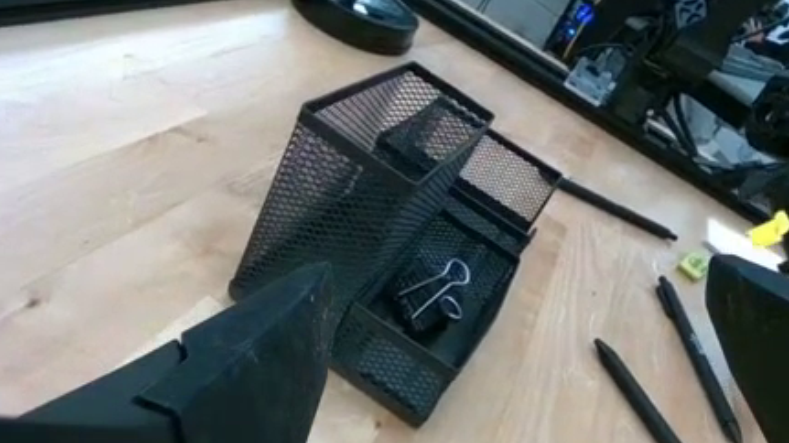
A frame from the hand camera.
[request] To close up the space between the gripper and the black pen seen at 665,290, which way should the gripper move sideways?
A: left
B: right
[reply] B: right
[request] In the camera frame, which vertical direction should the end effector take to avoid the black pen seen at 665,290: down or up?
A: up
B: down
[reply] A: up
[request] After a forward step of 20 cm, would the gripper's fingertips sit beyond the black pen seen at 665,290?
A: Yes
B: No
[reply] B: No
